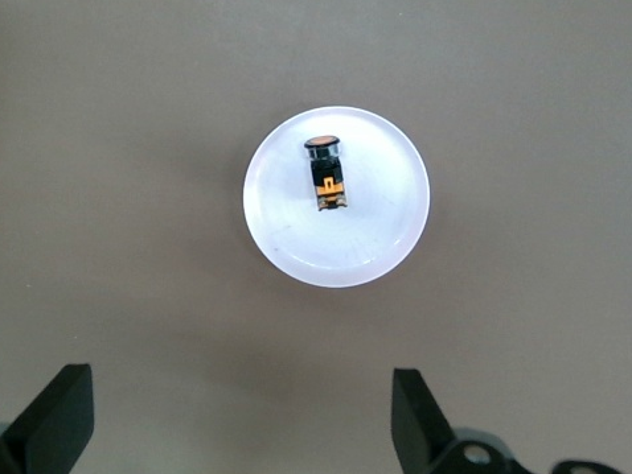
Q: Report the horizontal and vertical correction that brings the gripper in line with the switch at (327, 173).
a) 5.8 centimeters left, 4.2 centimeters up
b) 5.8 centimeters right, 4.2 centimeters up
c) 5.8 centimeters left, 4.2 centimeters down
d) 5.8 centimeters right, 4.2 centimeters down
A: b
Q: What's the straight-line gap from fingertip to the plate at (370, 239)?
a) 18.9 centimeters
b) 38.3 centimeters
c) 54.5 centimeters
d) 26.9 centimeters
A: b
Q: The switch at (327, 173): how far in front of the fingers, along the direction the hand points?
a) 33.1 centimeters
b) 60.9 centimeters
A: a
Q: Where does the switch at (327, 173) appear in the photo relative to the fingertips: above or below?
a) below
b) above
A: b
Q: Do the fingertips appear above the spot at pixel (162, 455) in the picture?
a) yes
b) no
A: a
